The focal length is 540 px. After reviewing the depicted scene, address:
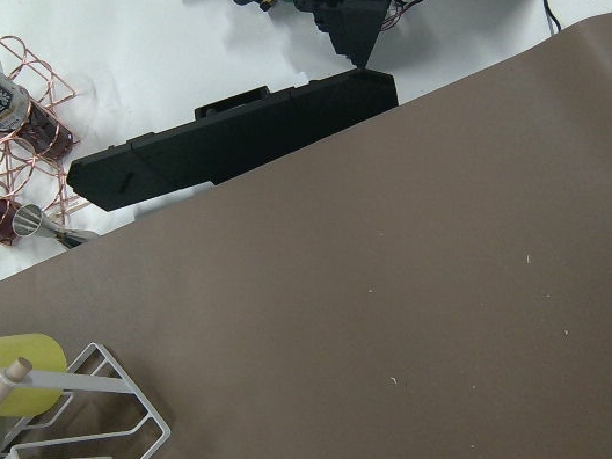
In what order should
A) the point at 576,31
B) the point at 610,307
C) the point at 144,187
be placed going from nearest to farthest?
1. the point at 610,307
2. the point at 576,31
3. the point at 144,187

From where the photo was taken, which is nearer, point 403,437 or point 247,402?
point 403,437

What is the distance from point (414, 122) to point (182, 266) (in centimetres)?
28.9

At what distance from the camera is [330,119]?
60.5cm

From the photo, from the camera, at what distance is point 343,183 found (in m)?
0.564

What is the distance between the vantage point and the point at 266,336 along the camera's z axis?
0.533 m

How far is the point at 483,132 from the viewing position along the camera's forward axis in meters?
0.546

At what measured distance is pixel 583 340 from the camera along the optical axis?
46.6cm

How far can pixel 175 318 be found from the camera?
56.2 cm

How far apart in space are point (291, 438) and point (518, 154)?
347mm

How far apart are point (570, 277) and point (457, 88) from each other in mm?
221

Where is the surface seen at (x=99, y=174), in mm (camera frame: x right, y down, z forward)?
(-237, -63, 615)

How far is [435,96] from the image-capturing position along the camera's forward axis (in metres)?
0.570

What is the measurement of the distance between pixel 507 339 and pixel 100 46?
2.403 ft

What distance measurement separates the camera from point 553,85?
54.4 cm

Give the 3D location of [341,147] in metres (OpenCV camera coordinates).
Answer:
(0.037, -0.087, 0.577)

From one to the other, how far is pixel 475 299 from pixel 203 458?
0.297m

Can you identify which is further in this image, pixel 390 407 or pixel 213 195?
pixel 213 195

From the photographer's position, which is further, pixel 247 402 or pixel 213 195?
pixel 213 195

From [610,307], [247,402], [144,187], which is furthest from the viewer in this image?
[144,187]

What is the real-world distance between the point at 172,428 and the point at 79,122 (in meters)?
0.503

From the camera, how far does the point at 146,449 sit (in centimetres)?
52.3

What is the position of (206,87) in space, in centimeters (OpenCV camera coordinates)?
(-14.2, -20.3, 77.3)
